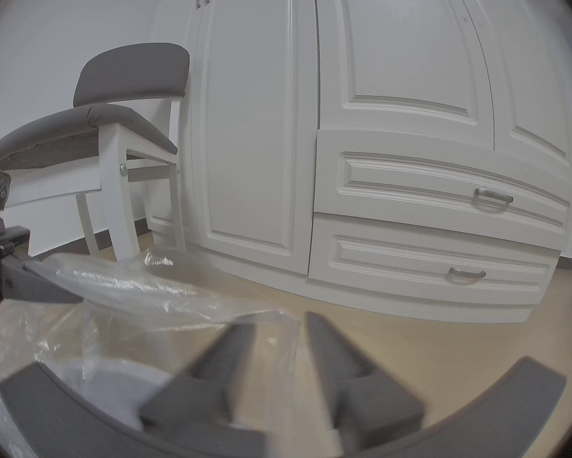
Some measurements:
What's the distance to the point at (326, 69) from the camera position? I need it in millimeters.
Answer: 299 mm
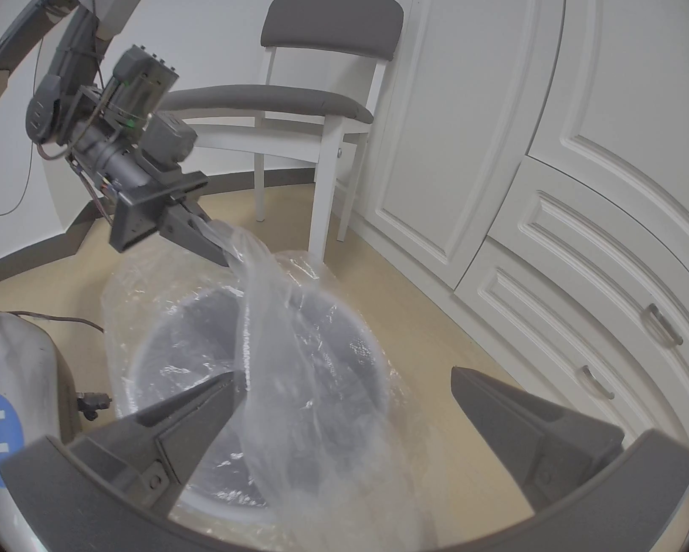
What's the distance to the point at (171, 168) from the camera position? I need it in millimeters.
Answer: 138 mm
